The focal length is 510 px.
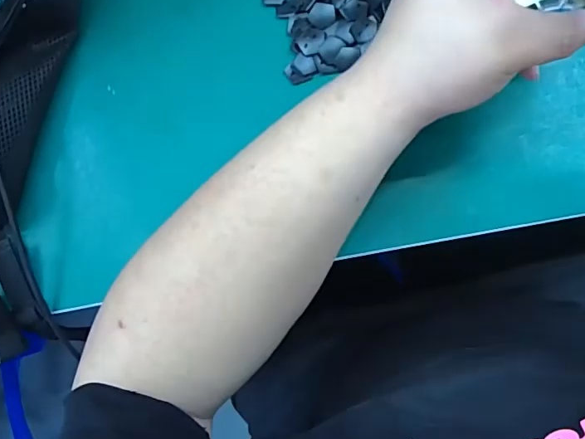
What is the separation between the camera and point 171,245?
25.5 centimetres

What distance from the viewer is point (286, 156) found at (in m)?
0.24

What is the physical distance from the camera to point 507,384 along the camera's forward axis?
28.0cm

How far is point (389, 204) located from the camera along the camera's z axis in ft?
1.03

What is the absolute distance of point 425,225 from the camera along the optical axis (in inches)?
12.05

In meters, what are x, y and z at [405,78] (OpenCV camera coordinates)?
(0.049, -0.064, 0.221)

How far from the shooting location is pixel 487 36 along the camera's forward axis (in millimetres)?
201

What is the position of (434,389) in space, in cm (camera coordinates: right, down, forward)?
(8.7, 10.9, 30.3)

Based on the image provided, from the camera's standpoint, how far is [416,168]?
1.026 feet

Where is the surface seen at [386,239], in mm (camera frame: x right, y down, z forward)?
(58, 12, 309)

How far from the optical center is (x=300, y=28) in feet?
1.07

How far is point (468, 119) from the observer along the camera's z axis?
310 mm
